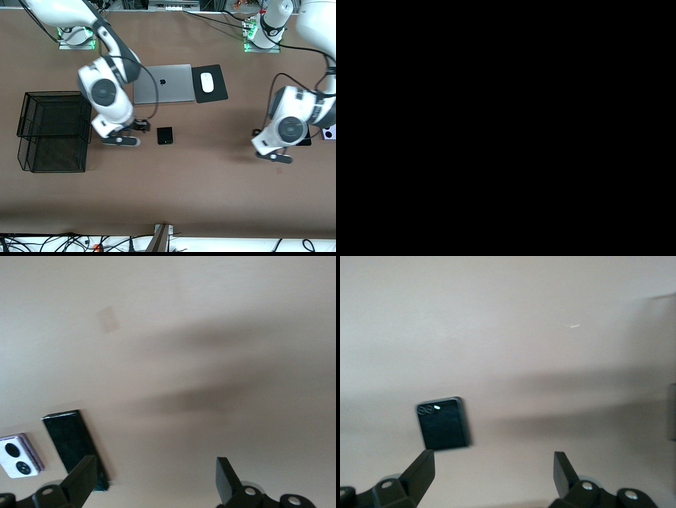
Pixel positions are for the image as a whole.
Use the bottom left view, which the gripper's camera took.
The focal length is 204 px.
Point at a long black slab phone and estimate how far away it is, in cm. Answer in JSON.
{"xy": [71, 445], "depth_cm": 34.1}
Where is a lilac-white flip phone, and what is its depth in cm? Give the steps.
Location: (18, 455)
Endpoints: (5, 436), (28, 475)
Apparent size = √((28 - 5)² + (475 - 436)²) = 45 px
Actual size ≈ 8.7 cm
Depth = focal length × actual size / apparent size = 204 × 8.7 / 45 = 39.4 cm
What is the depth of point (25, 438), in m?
0.369
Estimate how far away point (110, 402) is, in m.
0.307
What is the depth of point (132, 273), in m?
0.235
